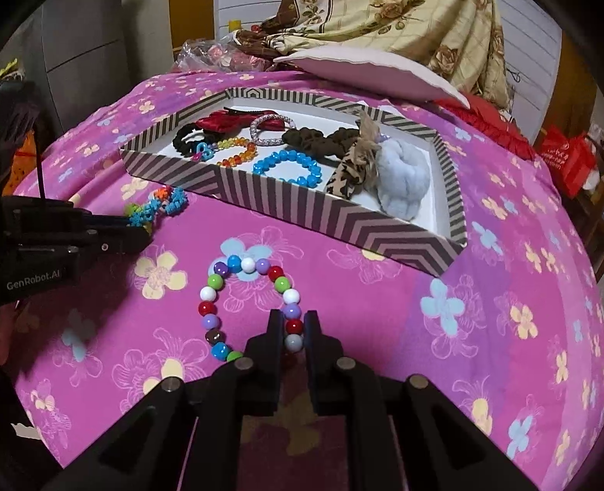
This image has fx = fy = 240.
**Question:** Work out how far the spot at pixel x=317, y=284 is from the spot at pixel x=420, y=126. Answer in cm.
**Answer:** Close to 27.0 cm.

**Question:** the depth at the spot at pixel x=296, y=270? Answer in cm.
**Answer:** Maybe 15.0 cm.

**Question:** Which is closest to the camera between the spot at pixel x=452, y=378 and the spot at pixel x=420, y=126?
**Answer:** The spot at pixel x=452, y=378 is nearer.

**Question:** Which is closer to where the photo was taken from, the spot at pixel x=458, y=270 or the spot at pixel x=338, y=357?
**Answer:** The spot at pixel x=338, y=357.

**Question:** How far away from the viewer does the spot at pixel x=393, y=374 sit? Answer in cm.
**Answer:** Depth: 11.0 cm.

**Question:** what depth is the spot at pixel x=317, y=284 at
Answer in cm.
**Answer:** It's 14.4 cm away.

